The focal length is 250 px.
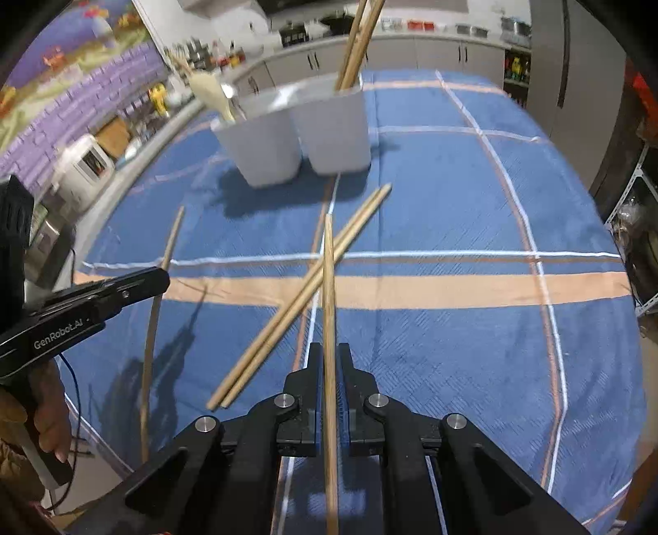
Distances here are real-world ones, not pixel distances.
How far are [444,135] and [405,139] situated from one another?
0.05 m

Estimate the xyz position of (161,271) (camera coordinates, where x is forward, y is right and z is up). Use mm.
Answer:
(156, -122, -1)

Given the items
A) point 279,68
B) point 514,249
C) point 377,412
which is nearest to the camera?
point 377,412

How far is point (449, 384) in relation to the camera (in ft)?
0.43

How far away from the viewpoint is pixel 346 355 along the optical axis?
107 millimetres

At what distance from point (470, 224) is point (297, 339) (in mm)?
168

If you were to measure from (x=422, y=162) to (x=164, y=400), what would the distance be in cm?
34.3

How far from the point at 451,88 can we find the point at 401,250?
0.41 m

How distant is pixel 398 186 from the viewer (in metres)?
0.23

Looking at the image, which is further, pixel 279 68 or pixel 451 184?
pixel 279 68

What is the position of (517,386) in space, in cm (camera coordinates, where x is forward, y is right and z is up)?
(11.6, 12.2, -7.3)

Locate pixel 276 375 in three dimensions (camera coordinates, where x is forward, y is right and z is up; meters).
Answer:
(0.161, -0.036, -0.074)

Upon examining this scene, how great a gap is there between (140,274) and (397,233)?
198 mm

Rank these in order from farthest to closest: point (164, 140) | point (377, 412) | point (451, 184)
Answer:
point (164, 140) > point (451, 184) > point (377, 412)

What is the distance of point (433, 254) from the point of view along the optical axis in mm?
183

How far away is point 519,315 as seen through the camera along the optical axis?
0.14 meters

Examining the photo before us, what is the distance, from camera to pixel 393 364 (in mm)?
148

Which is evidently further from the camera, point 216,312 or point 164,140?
point 164,140

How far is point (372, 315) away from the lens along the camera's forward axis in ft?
0.56

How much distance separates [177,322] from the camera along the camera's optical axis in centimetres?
20.7

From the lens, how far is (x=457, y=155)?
0.783ft

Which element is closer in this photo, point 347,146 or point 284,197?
point 347,146

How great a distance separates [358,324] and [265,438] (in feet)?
0.38
